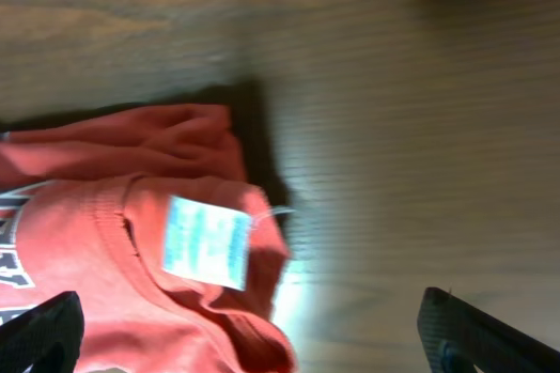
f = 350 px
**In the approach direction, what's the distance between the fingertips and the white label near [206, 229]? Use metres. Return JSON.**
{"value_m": 0.050}

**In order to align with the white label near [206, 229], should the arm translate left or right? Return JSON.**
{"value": "left"}

